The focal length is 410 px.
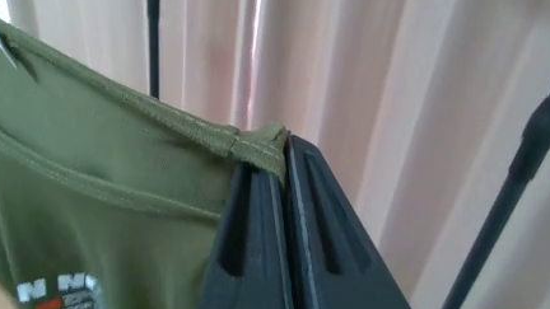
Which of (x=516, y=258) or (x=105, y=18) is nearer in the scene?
(x=516, y=258)

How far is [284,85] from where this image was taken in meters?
0.84

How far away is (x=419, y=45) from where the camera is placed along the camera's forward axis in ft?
2.23

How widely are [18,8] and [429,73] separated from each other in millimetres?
1184

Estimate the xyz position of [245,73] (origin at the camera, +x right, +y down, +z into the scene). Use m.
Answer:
(-0.063, -0.168, 0.855)

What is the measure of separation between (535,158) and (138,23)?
871 mm

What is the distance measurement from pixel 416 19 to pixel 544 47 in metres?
0.18

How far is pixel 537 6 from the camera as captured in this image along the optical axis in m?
0.57

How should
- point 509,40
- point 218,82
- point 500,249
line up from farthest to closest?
point 218,82, point 500,249, point 509,40

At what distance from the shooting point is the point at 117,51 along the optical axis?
1.02 m

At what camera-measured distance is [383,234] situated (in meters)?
0.87

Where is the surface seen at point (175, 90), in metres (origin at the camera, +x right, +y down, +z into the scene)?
(-0.240, -0.151, 0.974)

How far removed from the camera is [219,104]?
0.96 m

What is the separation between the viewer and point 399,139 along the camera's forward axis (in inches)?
30.12

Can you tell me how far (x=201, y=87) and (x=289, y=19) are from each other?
0.27 m

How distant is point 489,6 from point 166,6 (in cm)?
61.9

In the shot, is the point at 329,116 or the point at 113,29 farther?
the point at 113,29

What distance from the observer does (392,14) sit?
2.192 ft

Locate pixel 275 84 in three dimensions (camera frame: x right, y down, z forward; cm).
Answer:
(0.0, -14.1, 84.1)

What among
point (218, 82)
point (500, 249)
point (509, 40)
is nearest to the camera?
point (509, 40)

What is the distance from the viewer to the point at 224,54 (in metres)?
0.89

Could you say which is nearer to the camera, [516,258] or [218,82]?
[516,258]

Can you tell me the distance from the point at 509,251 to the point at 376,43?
427mm
